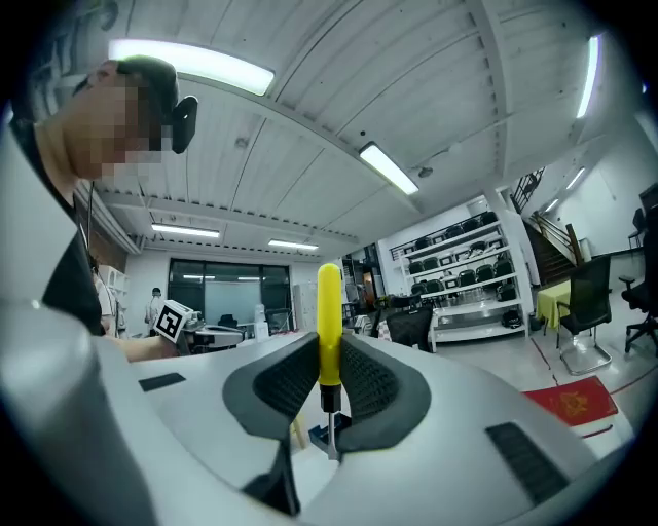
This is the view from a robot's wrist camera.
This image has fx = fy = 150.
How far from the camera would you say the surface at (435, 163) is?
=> about 194.7 cm
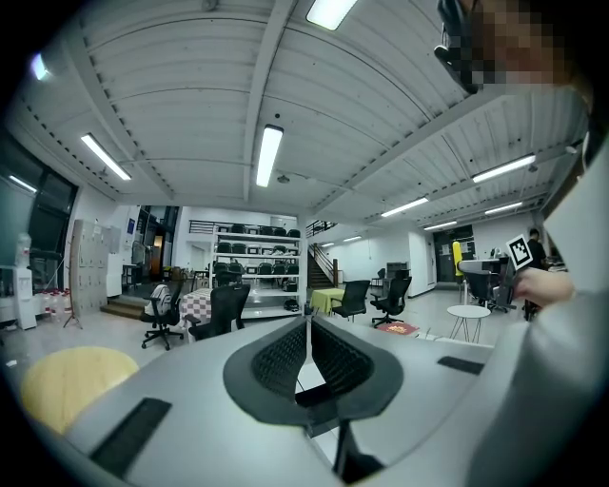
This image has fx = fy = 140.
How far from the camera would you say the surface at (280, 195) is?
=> about 335.8 cm
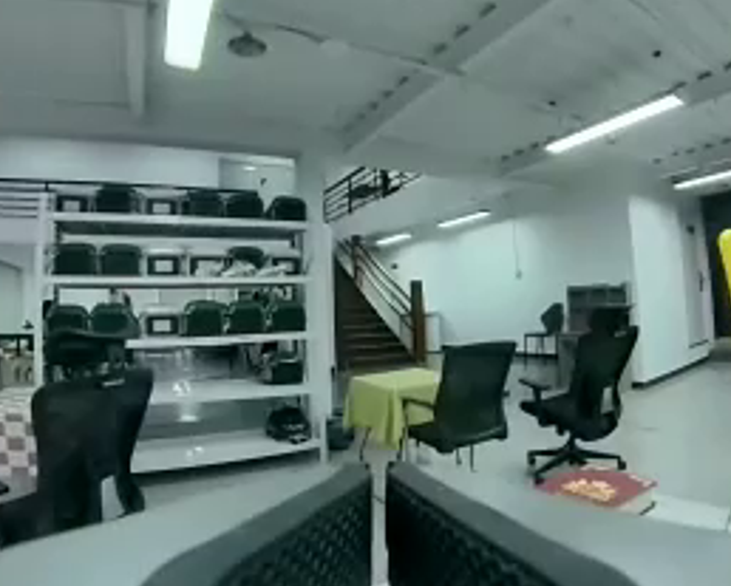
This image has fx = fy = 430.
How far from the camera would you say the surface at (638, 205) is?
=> about 470.3 cm
